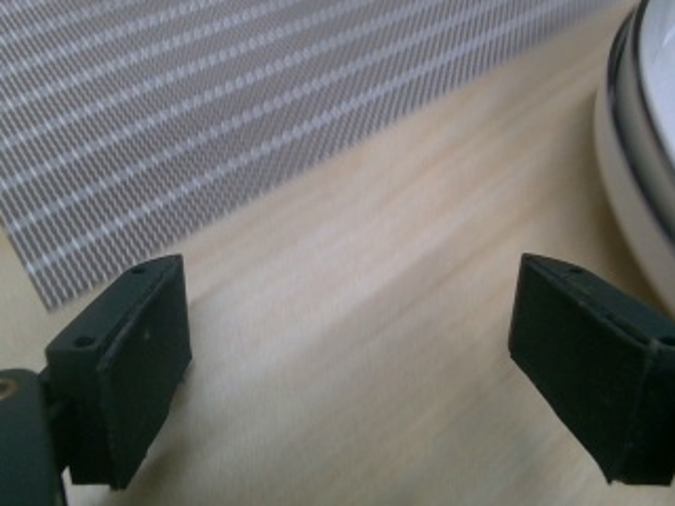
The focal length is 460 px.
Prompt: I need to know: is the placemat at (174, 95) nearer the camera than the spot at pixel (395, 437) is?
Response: No

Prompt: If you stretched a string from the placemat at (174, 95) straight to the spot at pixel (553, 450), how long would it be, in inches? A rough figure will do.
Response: Approximately 6 inches

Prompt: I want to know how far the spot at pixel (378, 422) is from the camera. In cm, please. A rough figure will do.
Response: Approximately 11 centimetres

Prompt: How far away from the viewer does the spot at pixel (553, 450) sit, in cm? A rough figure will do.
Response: Approximately 11 centimetres

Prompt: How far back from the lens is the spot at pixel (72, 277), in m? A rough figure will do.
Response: Approximately 0.11 metres

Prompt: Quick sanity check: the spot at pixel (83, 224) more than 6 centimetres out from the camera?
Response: Yes

